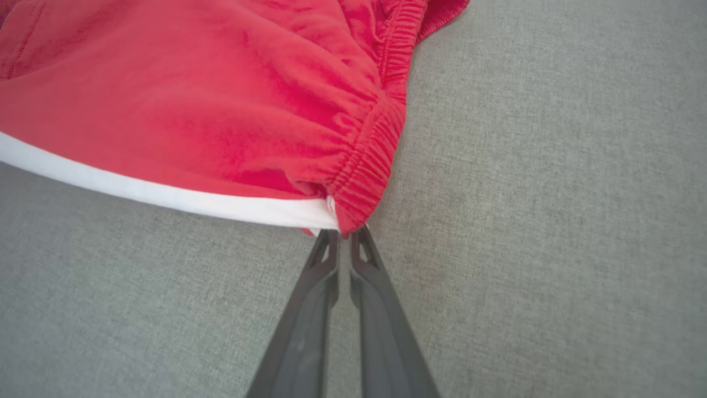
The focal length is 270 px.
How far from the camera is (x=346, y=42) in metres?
0.135

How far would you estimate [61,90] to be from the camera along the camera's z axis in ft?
0.542

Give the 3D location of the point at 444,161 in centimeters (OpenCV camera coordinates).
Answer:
(4.5, -1.8, 13.0)

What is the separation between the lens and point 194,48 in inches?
6.27

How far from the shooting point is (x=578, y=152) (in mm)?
127

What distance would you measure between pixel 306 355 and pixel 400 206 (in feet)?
0.258

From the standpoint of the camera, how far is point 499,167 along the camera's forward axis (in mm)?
127

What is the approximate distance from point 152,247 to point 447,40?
0.199 m

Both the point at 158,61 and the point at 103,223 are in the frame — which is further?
the point at 158,61

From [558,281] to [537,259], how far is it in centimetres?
1.1

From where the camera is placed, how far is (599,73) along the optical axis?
146mm

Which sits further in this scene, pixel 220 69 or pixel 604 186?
pixel 220 69

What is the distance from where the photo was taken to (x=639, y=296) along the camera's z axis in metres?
0.104

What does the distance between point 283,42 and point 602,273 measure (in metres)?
0.177

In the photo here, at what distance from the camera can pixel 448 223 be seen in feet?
0.392

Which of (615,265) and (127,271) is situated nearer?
(615,265)

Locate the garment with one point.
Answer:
(220, 111)

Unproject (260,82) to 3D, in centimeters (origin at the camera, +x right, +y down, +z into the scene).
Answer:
(-4.5, -5.9, 13.7)
